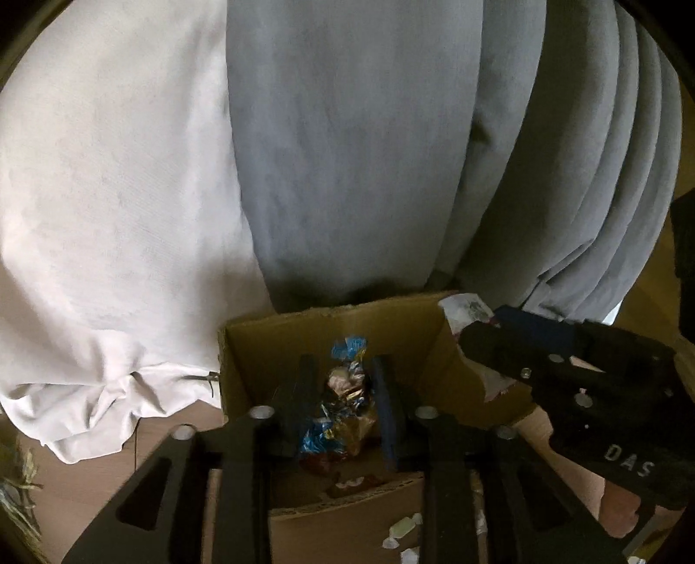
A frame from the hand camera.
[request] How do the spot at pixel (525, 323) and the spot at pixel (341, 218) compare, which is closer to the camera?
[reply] the spot at pixel (525, 323)
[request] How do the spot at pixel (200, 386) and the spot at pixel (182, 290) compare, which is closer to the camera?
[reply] the spot at pixel (182, 290)
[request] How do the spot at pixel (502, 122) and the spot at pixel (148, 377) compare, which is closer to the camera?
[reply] the spot at pixel (502, 122)
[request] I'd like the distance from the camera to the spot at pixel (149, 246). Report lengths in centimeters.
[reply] 11.8 cm
